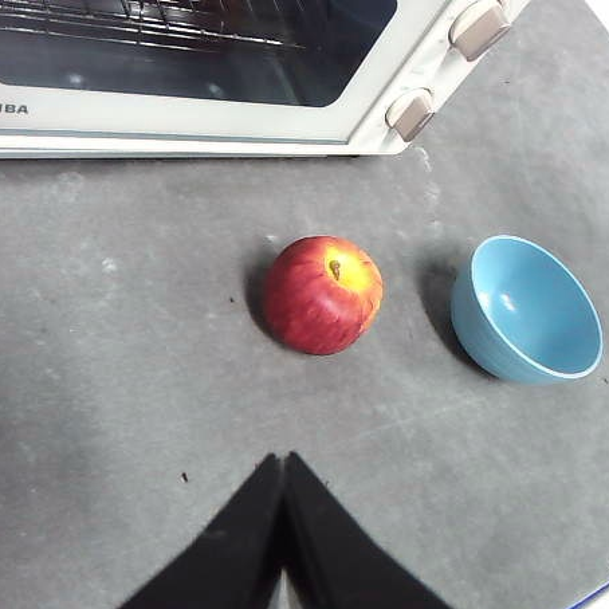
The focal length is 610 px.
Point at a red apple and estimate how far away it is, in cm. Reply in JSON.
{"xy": [323, 295], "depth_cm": 36.3}
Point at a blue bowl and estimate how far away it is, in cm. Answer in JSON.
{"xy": [525, 309], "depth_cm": 51.3}
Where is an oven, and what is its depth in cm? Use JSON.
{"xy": [167, 69], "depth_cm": 35.5}
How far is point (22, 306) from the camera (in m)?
0.340
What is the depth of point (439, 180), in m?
0.583
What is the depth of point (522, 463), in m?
0.449
